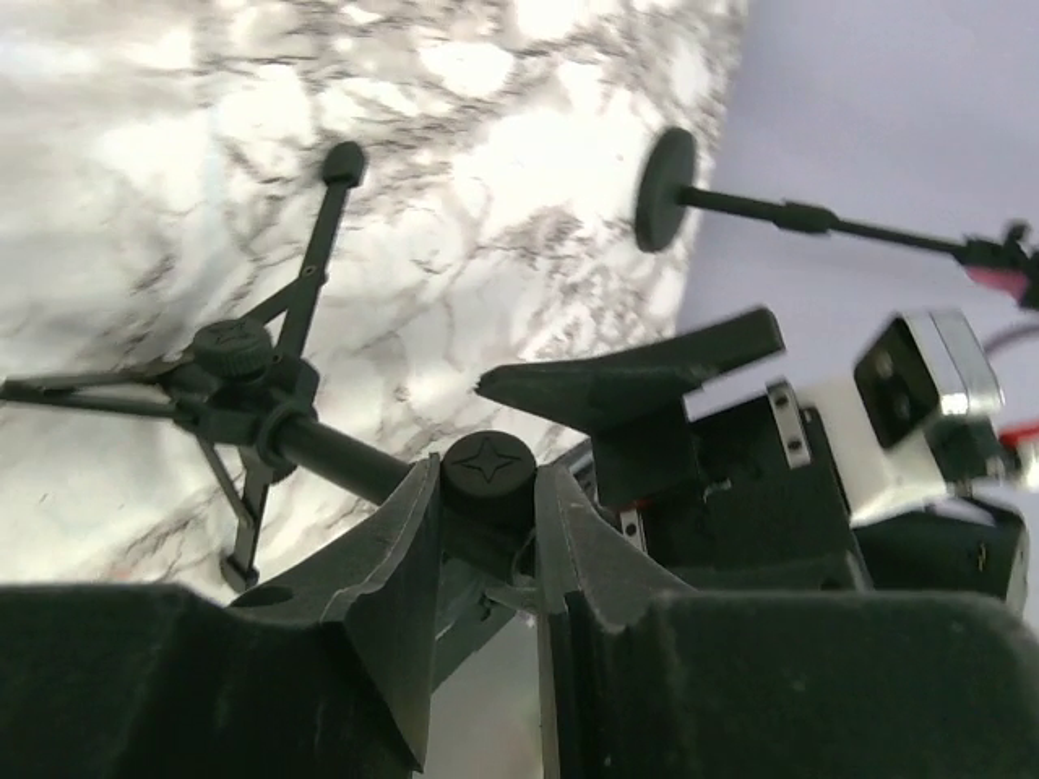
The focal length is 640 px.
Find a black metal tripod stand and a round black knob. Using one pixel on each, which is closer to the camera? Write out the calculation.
Black metal tripod stand: pixel (244, 387), depth ≈ 18.4 cm
Round black knob: pixel (489, 464), depth ≈ 13.9 cm
Compare the depths: 13.9 < 18.4
Closer to the camera: round black knob
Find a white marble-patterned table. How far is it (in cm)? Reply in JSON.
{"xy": [487, 146], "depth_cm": 34.2}
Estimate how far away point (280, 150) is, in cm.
23.7
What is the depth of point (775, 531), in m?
0.24
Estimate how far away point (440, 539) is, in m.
0.14
